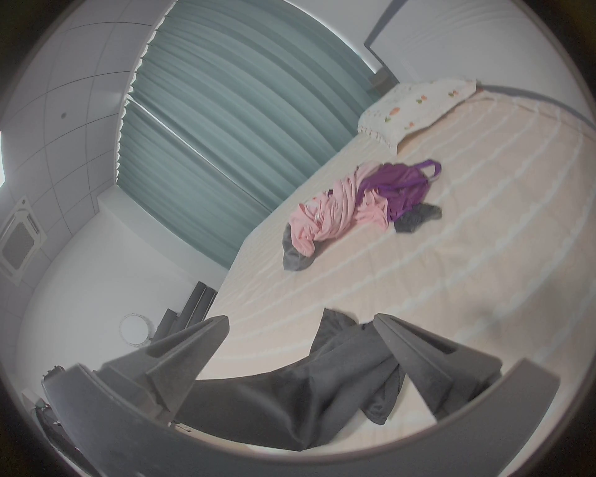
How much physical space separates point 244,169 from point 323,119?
0.92 metres

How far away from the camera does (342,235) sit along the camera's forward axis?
438mm

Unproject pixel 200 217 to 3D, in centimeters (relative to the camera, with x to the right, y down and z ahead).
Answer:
(-139.2, -29.8, 208.9)

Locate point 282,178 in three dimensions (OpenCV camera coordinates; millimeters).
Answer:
(-151, -620, 1605)

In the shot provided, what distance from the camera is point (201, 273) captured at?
8.143 ft

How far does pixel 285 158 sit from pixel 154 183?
1.98m

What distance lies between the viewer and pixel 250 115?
120.4cm

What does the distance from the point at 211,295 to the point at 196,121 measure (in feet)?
8.14

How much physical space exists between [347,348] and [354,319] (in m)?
0.07

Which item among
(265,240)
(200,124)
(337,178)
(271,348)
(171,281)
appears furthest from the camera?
(171,281)

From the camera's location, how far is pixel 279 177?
1595mm

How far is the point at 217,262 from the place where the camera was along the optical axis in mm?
2773

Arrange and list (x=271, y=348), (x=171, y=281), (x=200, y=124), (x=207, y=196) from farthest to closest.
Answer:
(x=171, y=281) → (x=207, y=196) → (x=200, y=124) → (x=271, y=348)

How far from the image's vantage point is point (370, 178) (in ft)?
1.19

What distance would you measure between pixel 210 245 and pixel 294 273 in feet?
7.91

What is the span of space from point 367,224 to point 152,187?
9.246 ft

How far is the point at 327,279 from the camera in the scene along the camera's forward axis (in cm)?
37.8

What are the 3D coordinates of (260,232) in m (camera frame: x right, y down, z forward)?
(-0.313, -0.052, 1.345)

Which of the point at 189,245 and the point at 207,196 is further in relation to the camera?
the point at 189,245

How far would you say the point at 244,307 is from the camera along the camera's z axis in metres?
0.64

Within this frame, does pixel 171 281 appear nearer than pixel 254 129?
No

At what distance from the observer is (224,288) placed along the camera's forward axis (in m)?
1.14

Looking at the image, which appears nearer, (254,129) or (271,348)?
(271,348)
